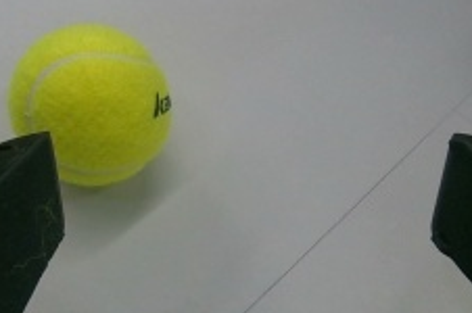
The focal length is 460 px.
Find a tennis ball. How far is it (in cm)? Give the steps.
Pixel: (88, 94)
Edges: (33, 43), (150, 160)
Span in pixels = √((150 - 33)² + (160 - 43)²) = 165 px
Actual span ≈ 6.2 cm
Distance = focal length × actual span / span in pixels = 460 × 6.2 / 165 = 17.3 cm
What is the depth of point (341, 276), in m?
0.21
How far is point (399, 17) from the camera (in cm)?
31.8
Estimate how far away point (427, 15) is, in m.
0.32
